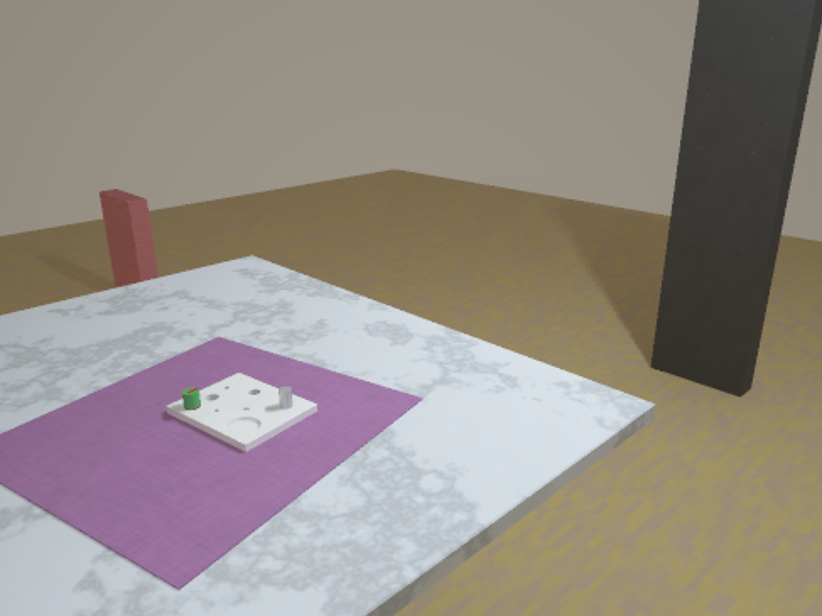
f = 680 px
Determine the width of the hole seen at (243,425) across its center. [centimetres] 4.5
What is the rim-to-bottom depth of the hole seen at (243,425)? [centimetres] 0.4
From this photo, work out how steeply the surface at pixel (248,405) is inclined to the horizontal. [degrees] 0
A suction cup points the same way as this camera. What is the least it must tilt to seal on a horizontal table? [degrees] 69
